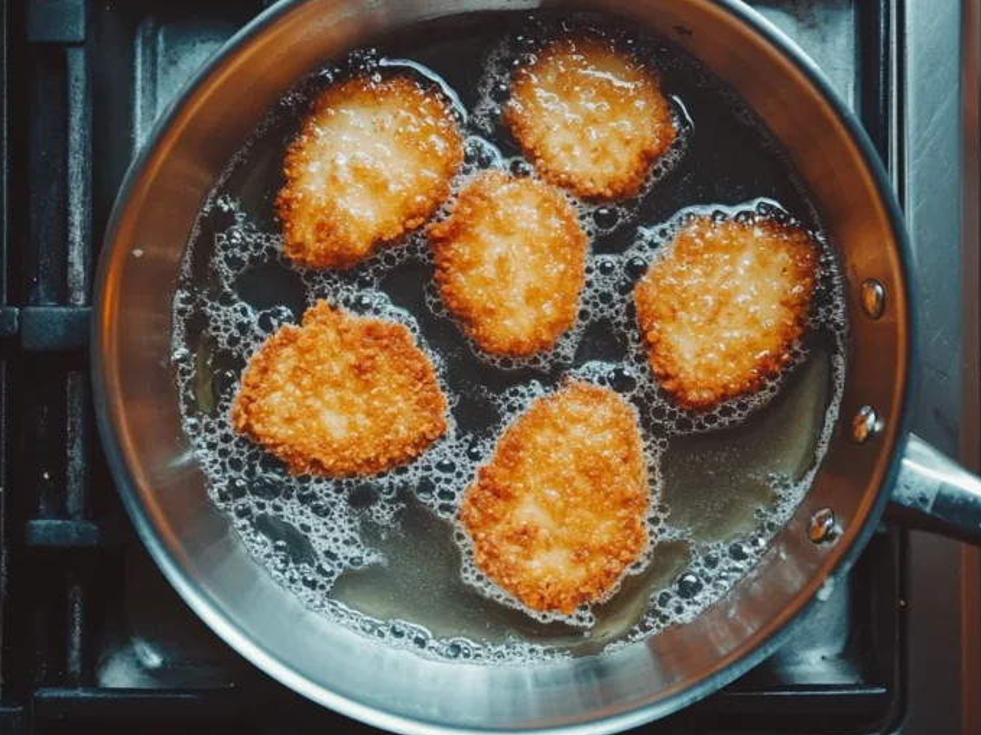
How far does the fried chicken piece at pixel <561, 501> lie from the point of view of this shot? -> 0.563 meters
Estimate the camera's range to the point at <75, 148>. -> 0.527 meters
Depth of the point at <172, 319> from the viewer? -> 0.559 meters
What is the distance between the point at <304, 555> and the fried chicken piece at pixel <561, 501>, measured point to point? -> 0.096 meters
